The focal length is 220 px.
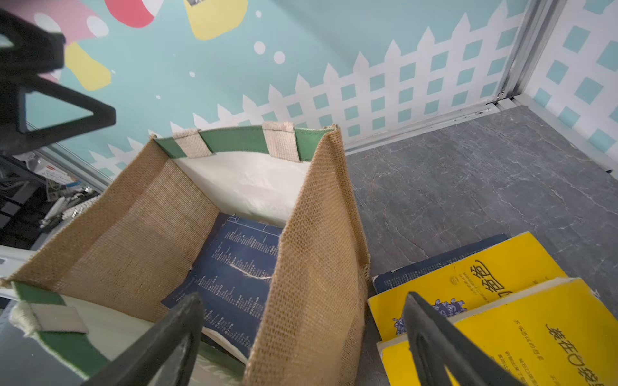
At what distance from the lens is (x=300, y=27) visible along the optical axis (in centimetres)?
36.3

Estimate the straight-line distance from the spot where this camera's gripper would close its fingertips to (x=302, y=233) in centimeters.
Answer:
4.7

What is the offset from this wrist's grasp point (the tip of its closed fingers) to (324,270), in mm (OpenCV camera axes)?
(15, 7, 65)

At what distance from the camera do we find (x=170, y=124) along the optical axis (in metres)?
0.479

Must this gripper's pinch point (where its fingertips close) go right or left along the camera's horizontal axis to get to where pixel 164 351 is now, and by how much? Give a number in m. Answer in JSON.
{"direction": "left", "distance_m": 0.049}

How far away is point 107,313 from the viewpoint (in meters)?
0.208

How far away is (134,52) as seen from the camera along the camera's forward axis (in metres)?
0.372

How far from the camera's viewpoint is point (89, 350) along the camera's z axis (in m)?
0.136

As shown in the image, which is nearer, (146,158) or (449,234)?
(146,158)

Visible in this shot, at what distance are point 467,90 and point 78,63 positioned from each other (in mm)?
761

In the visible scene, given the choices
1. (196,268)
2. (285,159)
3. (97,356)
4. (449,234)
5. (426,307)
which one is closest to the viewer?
(426,307)

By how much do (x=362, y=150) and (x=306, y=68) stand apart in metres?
0.194

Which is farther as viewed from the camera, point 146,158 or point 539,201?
point 539,201

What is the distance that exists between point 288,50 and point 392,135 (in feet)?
0.893

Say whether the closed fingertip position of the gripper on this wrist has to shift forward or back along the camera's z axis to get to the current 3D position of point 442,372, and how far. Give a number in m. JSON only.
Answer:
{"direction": "back", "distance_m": 0.027}

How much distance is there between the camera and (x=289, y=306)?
0.385ft

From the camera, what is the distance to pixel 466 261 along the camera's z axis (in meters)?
0.258

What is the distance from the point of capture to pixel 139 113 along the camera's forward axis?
1.489ft

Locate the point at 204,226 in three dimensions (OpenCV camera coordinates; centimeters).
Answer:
(-14.5, 5.5, 31.7)

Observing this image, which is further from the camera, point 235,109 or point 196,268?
point 235,109

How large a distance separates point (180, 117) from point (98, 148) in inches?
9.24

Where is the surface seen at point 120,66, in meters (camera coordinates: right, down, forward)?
(-0.329, -0.201, 0.387)

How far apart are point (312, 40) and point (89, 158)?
597 mm

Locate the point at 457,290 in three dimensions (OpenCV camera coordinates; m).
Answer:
(0.178, 0.112, 0.248)

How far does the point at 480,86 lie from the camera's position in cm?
46.6

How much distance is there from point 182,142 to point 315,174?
0.179 m

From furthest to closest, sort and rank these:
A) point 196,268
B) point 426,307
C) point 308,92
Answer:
point 308,92 > point 196,268 > point 426,307
